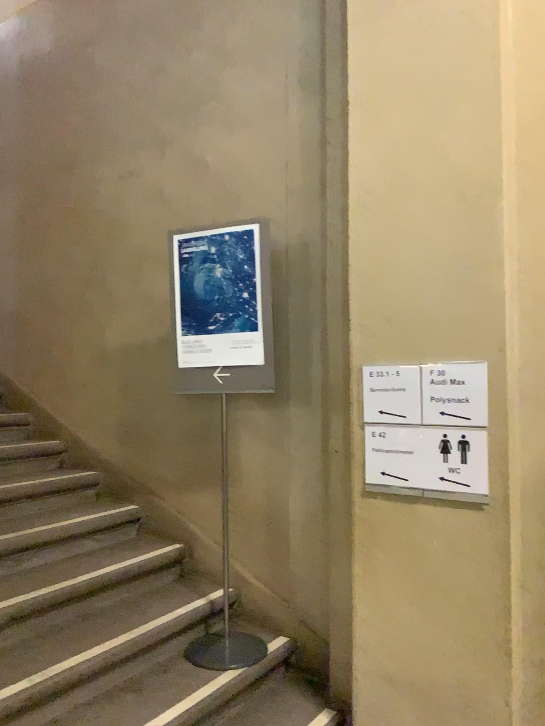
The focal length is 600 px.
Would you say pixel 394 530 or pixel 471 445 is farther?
pixel 394 530

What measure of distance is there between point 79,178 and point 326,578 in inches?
105

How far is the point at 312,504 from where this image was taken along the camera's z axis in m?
2.69

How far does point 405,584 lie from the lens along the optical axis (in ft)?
6.82

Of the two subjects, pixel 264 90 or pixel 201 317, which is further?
pixel 264 90

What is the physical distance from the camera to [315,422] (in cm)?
268

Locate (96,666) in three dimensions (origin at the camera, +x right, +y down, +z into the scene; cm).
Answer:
(-63, 109, 215)

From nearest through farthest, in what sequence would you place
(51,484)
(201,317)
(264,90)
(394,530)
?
(394,530)
(201,317)
(264,90)
(51,484)

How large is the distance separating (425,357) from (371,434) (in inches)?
13.1

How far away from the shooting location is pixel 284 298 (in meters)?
2.80

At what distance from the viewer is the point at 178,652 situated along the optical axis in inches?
97.3

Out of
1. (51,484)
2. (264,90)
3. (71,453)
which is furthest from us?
(71,453)

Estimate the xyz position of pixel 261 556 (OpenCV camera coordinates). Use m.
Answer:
(-0.06, 0.92, 2.83)

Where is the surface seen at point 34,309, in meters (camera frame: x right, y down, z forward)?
(-1.53, -0.33, 3.85)

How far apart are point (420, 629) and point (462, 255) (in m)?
1.27

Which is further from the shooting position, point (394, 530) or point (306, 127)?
point (306, 127)

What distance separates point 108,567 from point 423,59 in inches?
93.9

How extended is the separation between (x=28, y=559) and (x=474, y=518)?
1.86 meters

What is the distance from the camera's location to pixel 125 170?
342 centimetres

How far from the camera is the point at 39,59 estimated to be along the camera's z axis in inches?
152

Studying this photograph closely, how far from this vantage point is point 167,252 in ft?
10.6

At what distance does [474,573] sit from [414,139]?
4.86 feet

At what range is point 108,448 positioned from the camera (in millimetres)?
3422
